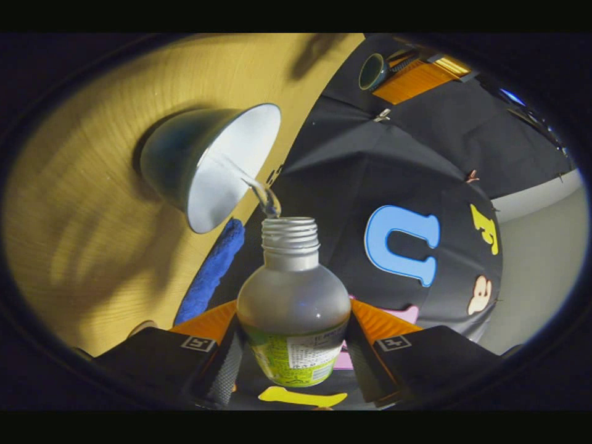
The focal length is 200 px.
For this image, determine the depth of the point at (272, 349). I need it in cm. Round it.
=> approx. 8cm
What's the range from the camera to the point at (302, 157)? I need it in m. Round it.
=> approx. 0.62m
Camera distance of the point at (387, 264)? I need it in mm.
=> approx. 556mm
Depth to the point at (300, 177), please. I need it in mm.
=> approx. 634mm
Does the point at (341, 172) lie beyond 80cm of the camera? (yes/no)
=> no
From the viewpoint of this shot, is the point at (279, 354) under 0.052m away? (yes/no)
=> no
